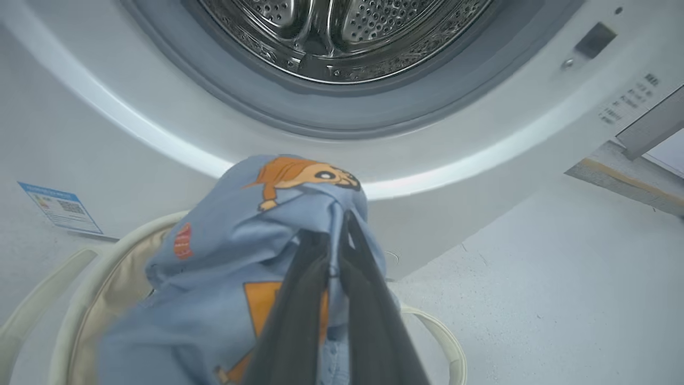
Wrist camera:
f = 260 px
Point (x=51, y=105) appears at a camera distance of 21 centimetres.
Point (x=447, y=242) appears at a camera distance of 41 centimetres.
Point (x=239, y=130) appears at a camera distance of 26 centimetres.
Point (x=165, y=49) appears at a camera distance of 20 centimetres.
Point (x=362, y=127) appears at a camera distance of 26 centimetres.
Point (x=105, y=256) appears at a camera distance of 23 centimetres.
